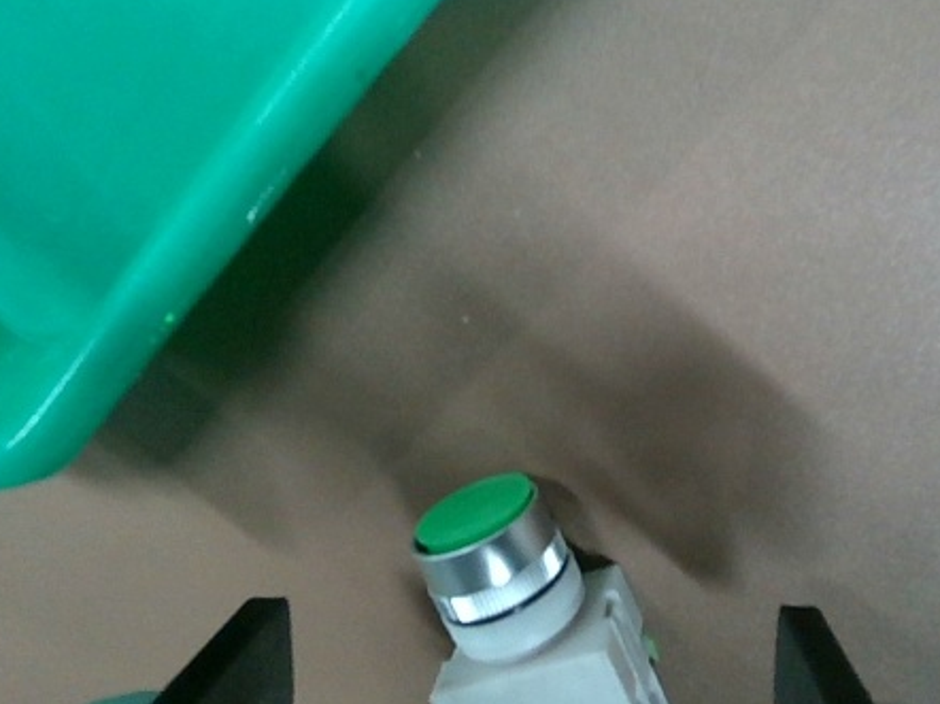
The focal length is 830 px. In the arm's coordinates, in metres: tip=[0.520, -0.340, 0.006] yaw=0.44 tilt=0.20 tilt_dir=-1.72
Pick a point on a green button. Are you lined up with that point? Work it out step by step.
Green button: pixel (475, 513)
Where the gripper would land: (535, 654)
Error right in the image ≈ -0.010 m
Error up in the image ≈ 0.032 m
Image right, in the arm's axes = (cos(yaw), sin(yaw)) = (cos(0.44), sin(0.44)) = (0.905, 0.426)
Image up, in the arm's axes = (-sin(yaw), cos(yaw)) = (-0.426, 0.905)
Move = error right × image right + error up × image up = -0.010 × (0.905, 0.426) + 0.032 × (-0.426, 0.905) = (-0.023, 0.025) m
Target = tip + move = (0.520, -0.340) + (-0.023, 0.025) = (0.497, -0.315) m
Length of the move = √((-0.023)² + 0.025²) = 0.034 m
Lined up (within 0.02 m)? 0.034 ≥ 0.02, so no
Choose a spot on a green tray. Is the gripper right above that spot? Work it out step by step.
Green tray: pixel (147, 9)
Where the gripper would land: (535, 654)
Error right in the image ≈ -0.069 m
Error up in the image ≈ 0.124 m
Image right, in the arm's axes = (cos(yaw), sin(yaw)) = (cos(0.44), sin(0.44)) = (0.905, 0.426)
Image up, in the arm's axes = (-sin(yaw), cos(yaw)) = (-0.426, 0.905)
Move = error right × image right + error up × image up = -0.069 × (0.905, 0.426) + 0.124 × (-0.426, 0.905) = (-0.115, 0.083) m
Target = tip + move = (0.520, -0.340) + (-0.115, 0.083) = (0.405, -0.257) m
Length of the move = √((-0.115)² + 0.083²) = 0.142 m
Lined up (within 0.02 m)? 0.142 ≥ 0.02, so no
